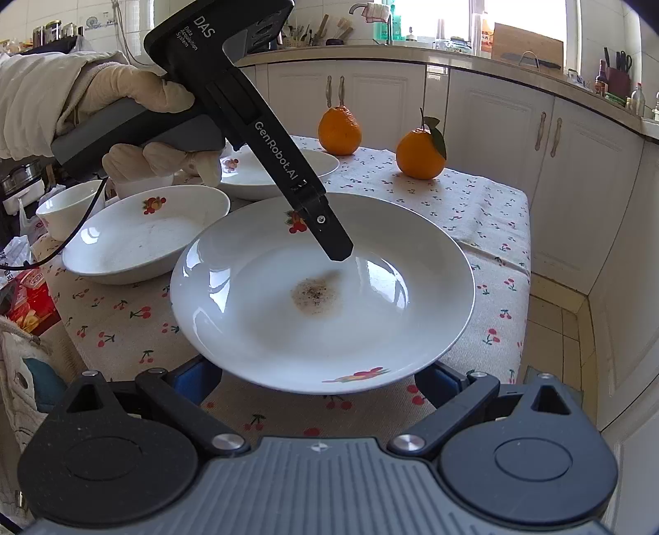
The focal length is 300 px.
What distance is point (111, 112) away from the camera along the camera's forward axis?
14.3cm

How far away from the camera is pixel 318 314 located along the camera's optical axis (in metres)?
0.159

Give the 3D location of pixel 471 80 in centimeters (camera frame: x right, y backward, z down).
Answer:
(52.0, -78.0, -68.9)

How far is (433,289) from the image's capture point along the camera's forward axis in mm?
157

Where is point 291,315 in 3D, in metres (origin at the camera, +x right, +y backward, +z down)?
(-0.014, -0.159, 0.017)

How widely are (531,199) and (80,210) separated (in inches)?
48.25

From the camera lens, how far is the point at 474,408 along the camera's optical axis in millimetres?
68

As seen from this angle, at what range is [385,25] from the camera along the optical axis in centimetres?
112.1

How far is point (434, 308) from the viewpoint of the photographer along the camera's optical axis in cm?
14.5

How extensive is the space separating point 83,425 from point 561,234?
1264 mm

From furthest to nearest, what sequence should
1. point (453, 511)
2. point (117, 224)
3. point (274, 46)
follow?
1. point (274, 46)
2. point (117, 224)
3. point (453, 511)

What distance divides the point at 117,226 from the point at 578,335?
1.380 m

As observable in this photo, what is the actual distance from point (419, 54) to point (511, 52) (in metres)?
0.583

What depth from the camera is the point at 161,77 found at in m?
0.140

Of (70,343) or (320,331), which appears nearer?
(320,331)

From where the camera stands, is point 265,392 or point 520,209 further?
point 520,209

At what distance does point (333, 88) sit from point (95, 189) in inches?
42.54

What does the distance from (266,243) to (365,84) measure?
1123 mm

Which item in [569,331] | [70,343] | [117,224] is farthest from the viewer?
[569,331]

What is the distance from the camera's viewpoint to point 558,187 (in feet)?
2.589

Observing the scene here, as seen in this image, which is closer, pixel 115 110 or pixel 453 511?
pixel 453 511

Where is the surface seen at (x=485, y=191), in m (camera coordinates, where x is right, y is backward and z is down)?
(0.266, -0.424, -0.145)

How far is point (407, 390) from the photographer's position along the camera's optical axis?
0.162m
